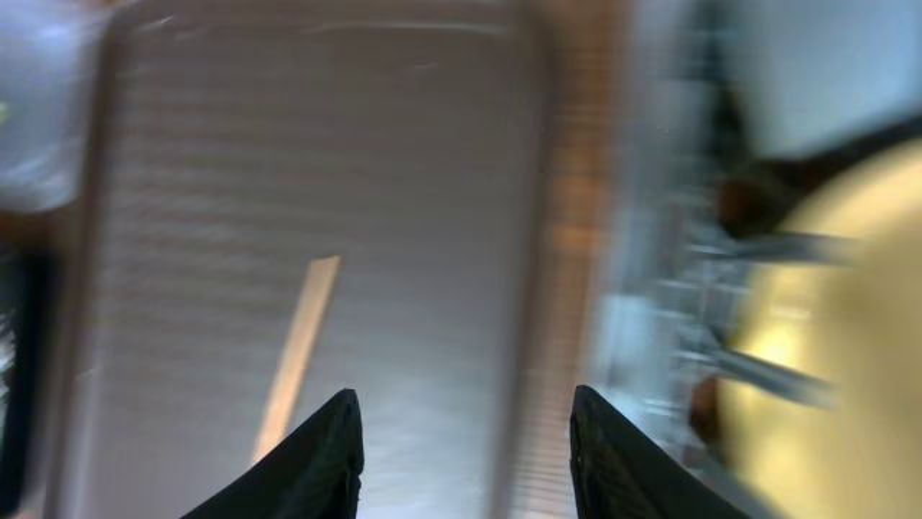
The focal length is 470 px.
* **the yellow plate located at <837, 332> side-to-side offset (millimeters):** right by 166
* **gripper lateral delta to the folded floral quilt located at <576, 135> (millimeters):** folded floral quilt not found
